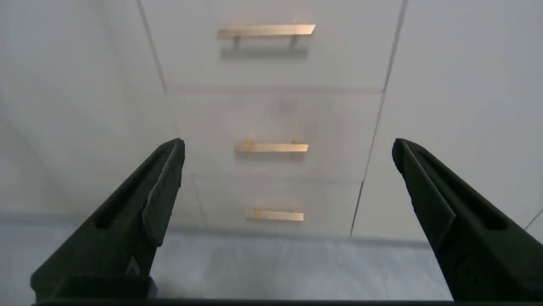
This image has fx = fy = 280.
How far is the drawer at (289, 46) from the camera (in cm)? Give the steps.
Physical span ≈ 38.7 cm
Edges: (154, 46), (391, 46)
Apparent span = 391 - 154 = 237 px
Depth = focal length * physical span / apparent span = 280 * 38.7 / 237 = 45.7 cm
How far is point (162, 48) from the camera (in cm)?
47.0
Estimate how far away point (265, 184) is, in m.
0.68
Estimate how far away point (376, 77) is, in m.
0.47
